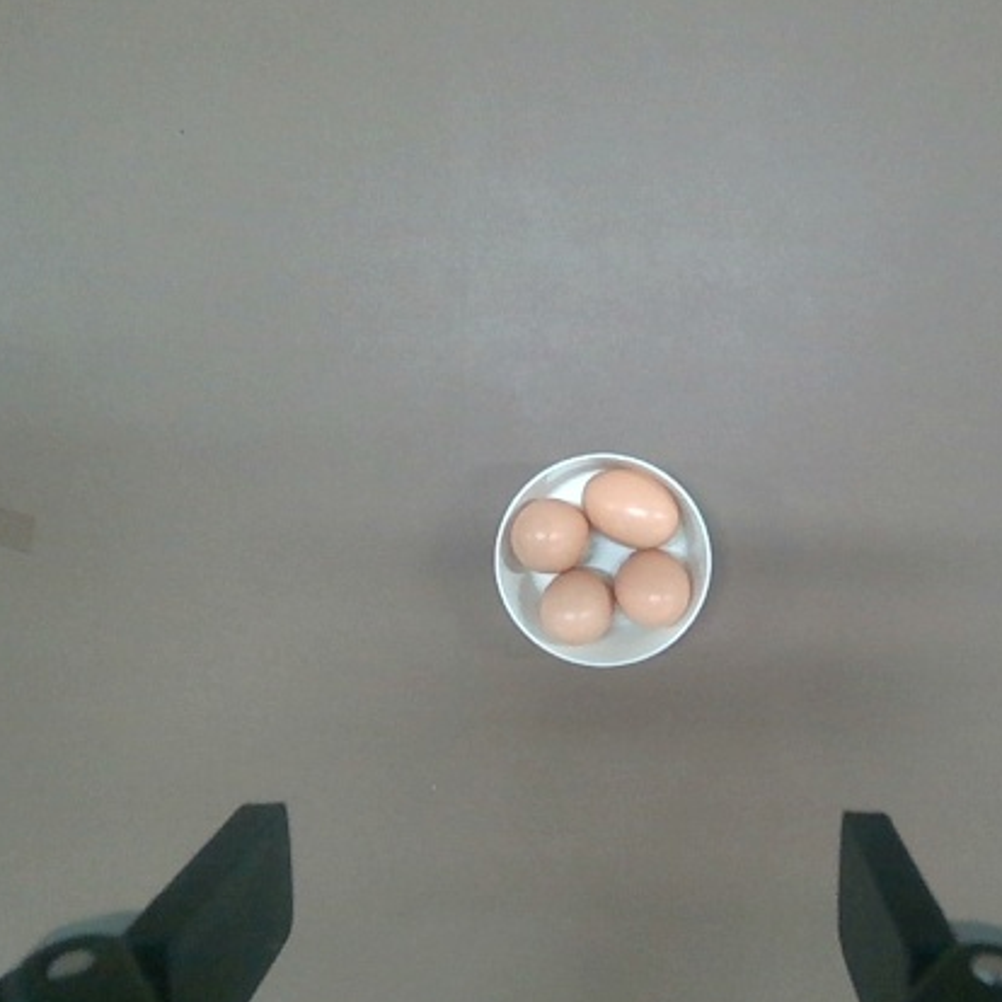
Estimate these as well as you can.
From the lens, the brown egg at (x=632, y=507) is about 51.6cm away.
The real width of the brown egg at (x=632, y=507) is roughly 5.4cm.
